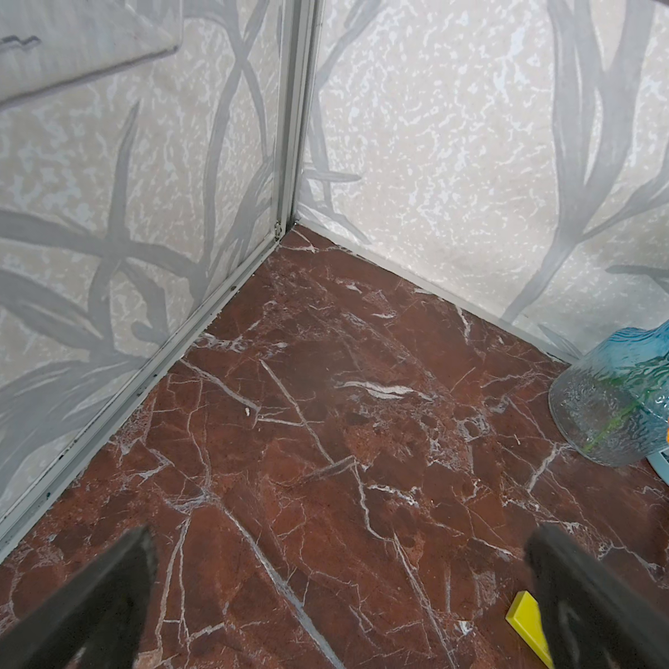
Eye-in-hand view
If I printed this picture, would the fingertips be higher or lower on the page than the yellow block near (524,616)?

higher

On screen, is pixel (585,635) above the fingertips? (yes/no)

no

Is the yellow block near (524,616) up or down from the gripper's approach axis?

down

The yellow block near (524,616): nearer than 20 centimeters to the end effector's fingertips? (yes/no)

no

